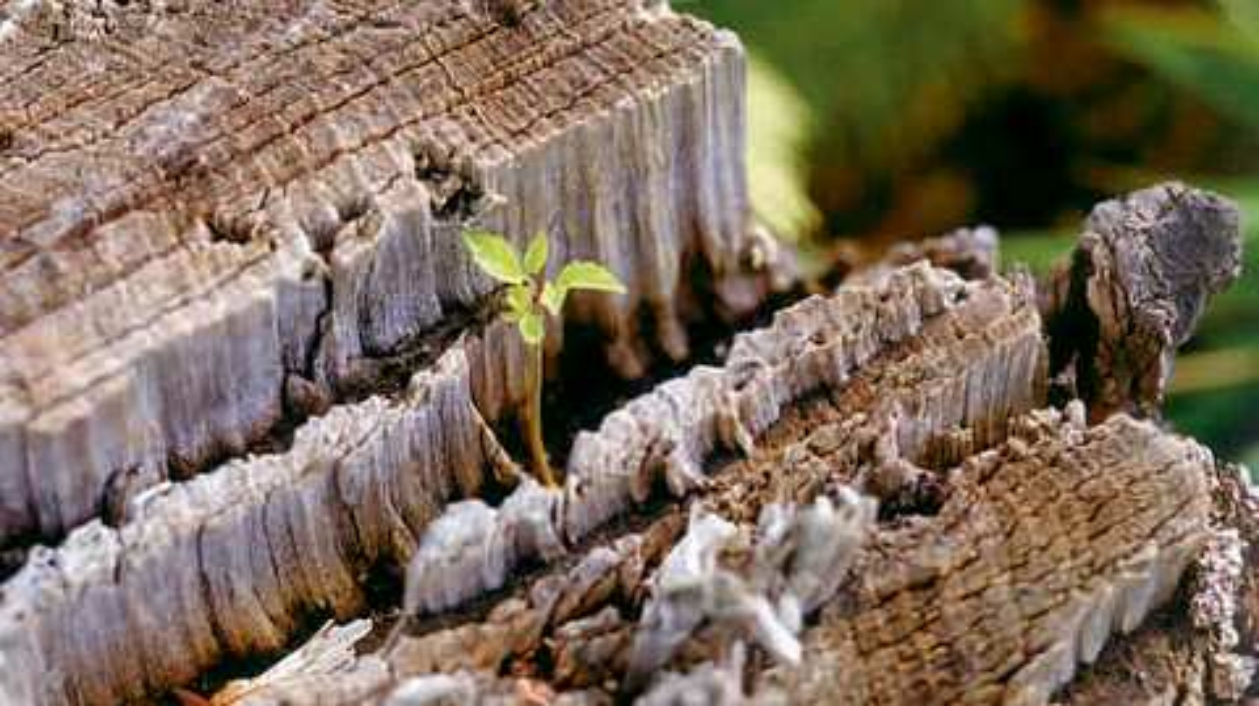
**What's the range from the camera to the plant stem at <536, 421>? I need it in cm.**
64 centimetres.

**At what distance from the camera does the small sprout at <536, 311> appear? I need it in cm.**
62 centimetres.

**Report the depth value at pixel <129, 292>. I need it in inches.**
23 inches.

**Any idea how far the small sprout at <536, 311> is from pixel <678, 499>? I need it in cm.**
5 centimetres.

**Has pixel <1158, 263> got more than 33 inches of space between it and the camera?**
No.

